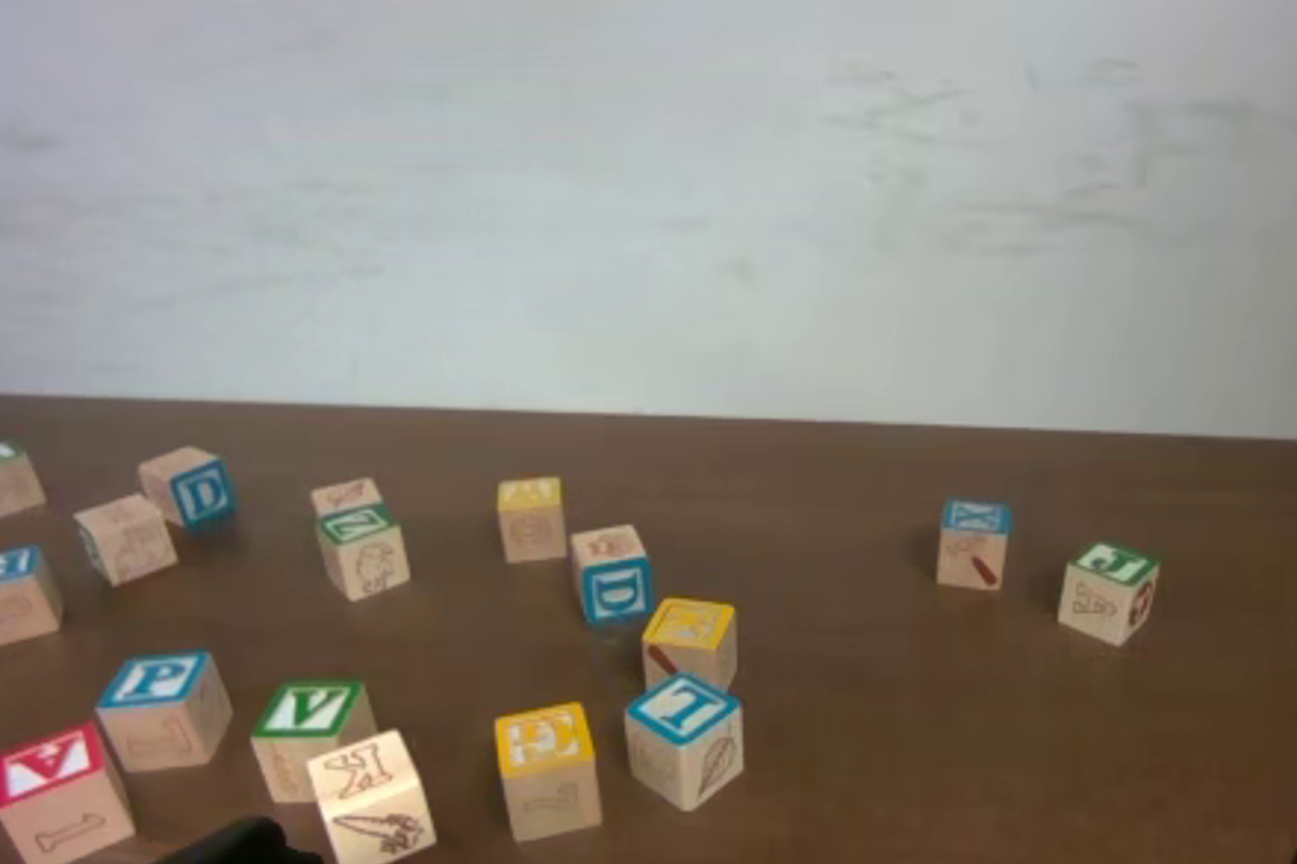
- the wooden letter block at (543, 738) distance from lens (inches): 12.9
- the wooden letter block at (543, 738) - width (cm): 3.1
